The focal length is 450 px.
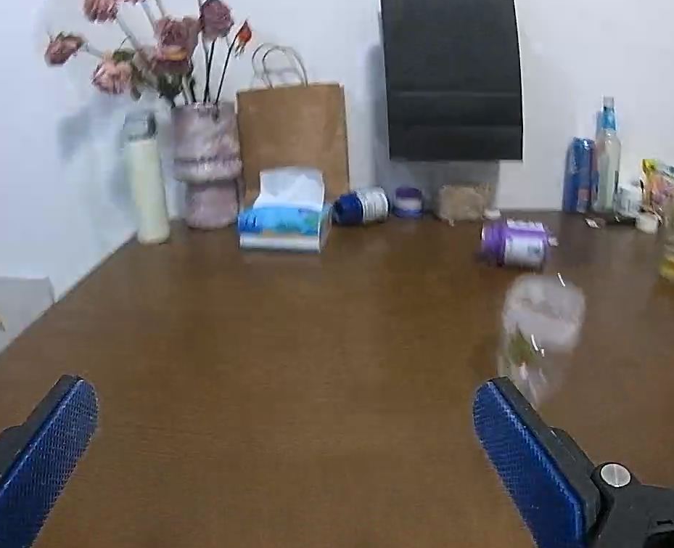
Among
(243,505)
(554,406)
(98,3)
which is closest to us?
(243,505)

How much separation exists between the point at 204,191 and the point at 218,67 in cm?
26.1

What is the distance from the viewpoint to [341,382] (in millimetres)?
388

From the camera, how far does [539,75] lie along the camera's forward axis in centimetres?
82.9

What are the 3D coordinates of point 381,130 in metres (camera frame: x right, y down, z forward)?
(0.094, -0.289, 0.875)

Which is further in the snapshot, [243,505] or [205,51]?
[205,51]

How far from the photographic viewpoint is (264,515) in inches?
9.87

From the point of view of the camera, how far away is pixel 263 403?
359 mm

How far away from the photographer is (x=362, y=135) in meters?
0.88

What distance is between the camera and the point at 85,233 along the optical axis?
3.083 feet

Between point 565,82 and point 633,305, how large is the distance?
1.898 feet

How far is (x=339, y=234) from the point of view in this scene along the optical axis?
0.78 m

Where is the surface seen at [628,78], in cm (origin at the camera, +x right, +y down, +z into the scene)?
(71.1, -44.1, 82.2)

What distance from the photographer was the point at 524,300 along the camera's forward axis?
1.105 ft

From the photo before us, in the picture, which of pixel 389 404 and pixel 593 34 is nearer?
pixel 389 404

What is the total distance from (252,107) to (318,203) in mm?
254

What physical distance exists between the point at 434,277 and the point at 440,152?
283 millimetres

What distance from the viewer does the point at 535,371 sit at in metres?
0.33

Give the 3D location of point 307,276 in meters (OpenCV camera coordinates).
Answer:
(-0.040, 0.004, 0.611)

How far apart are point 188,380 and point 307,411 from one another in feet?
0.38

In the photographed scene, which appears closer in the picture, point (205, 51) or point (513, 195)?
point (205, 51)

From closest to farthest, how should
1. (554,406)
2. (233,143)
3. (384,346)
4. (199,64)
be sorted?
(554,406) < (384,346) < (199,64) < (233,143)

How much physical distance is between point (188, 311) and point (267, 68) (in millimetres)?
551
